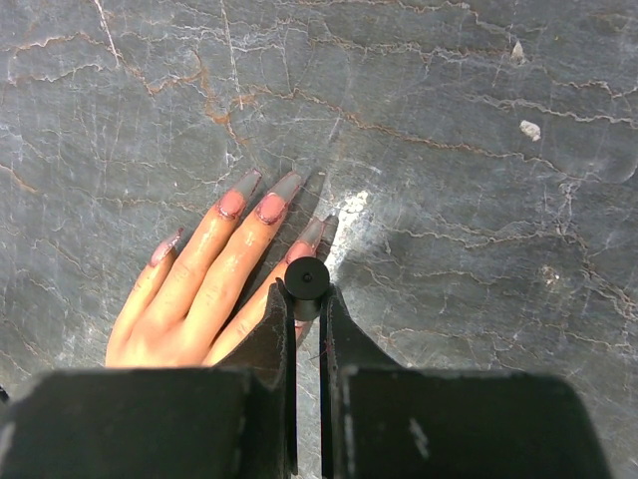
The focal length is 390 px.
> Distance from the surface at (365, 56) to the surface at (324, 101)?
2.4 cm
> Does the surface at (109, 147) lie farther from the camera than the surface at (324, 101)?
Yes
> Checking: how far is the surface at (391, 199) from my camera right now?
15.9 cm from the camera.
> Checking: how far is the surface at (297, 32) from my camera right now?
It's roughly 16.7 cm from the lens.
